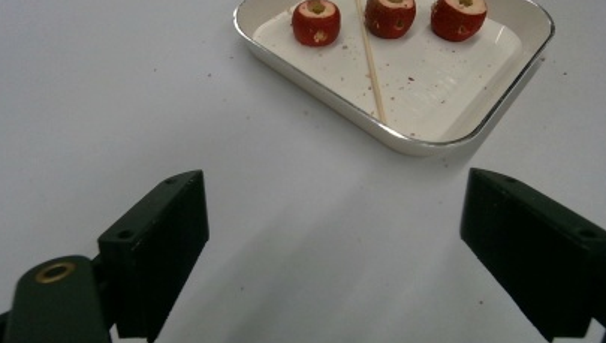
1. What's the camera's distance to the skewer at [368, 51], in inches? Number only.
8
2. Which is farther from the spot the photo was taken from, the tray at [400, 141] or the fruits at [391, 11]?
fruits
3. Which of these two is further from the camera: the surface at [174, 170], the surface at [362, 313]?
surface at [174, 170]
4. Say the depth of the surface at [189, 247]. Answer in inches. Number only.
3
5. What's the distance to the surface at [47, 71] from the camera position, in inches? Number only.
7
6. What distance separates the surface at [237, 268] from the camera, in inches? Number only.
5
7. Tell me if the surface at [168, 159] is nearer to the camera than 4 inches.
No
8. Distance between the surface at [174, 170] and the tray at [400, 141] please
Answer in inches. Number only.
4
